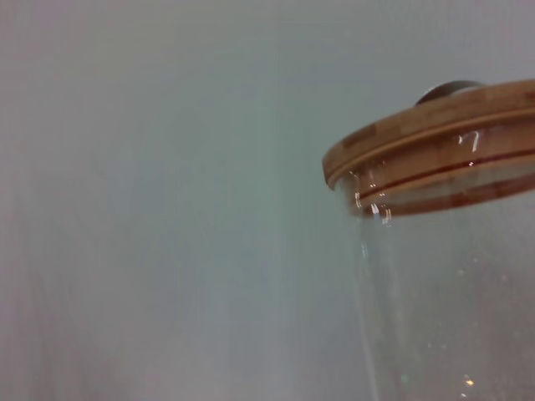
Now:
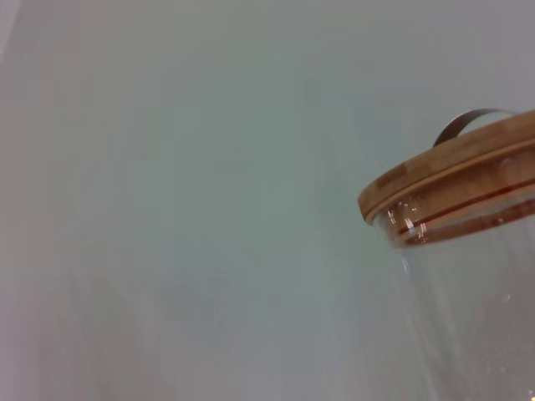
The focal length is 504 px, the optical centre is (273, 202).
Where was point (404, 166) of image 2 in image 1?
[374, 126]
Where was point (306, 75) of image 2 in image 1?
[286, 26]
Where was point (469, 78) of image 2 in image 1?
[452, 51]
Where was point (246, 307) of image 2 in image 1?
[195, 262]
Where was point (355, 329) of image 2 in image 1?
[303, 295]
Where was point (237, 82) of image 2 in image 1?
[214, 25]
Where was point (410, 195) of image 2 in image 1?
[376, 159]
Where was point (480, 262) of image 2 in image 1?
[436, 240]
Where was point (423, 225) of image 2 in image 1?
[384, 192]
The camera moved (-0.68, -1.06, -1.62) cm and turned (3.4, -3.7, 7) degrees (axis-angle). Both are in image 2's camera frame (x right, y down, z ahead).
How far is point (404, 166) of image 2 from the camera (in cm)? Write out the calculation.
In image 1: (374, 126)
Lens distortion: small
Without the rotation = (374, 126) rotated by (-3.4, 3.7, -7) degrees = (399, 142)
Shift in y = 142 - 166 = -24 px
Pixels from centre = 142 - 202 = -60 px
Depth = (focal length × move down - pixels from centre × move ahead) / shift = (504 × (-1.06) - (-60) × (-1.62)) / (-24) = (-534.24 - 97.2) / (-24) = -631.44 / (-24) = 26.3 cm
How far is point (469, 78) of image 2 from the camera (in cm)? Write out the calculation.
In image 1: (452, 51)
Lens distortion: small
Without the rotation = (452, 51) rotated by (-3.4, 3.7, -7) degrees = (468, 57)
Shift in y = 57 - 78 = -21 px
Pixels from centre = 57 - 202 = -145 px
Depth = (focal length × move down - pixels from centre × move ahead) / shift = (504 × (-1.06) - (-145) × (-1.62)) / (-21) = (-534.24 - 234.9) / (-21) = -769.14 / (-21) = 36.6 cm
